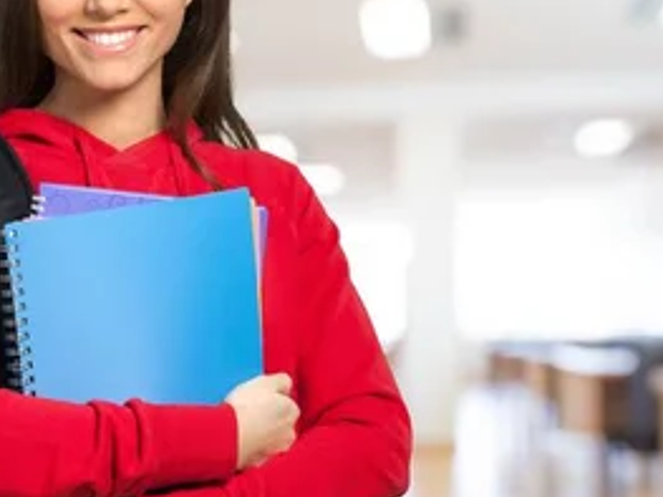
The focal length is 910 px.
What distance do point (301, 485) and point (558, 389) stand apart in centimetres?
336

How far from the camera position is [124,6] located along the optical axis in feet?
2.17

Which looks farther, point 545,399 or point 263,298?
point 545,399

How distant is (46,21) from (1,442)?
0.31 m

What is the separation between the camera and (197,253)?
24.6 inches

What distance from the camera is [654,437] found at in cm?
318

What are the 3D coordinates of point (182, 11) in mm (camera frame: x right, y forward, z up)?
(-113, 709, 180)

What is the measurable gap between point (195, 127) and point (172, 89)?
36 mm

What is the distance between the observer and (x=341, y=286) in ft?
2.32

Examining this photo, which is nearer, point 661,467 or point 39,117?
point 39,117

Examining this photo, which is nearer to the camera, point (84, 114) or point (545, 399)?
point (84, 114)

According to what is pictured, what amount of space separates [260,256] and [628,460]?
12.7 ft

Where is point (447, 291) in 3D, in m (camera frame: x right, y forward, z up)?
(0.84, 6.48, -0.31)

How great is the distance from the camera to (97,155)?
2.30 feet

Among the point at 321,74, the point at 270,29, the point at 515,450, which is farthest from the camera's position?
the point at 515,450

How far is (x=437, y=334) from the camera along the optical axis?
6097 mm

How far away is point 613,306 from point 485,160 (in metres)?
3.57

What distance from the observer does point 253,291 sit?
0.63m

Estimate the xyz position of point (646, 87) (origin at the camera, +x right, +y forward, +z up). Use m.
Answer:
(2.14, 6.16, 1.09)

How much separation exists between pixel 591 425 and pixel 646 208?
7750 mm

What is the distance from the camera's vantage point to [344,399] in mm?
656

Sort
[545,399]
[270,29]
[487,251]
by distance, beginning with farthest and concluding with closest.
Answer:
1. [487,251]
2. [545,399]
3. [270,29]

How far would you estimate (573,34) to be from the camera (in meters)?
5.37
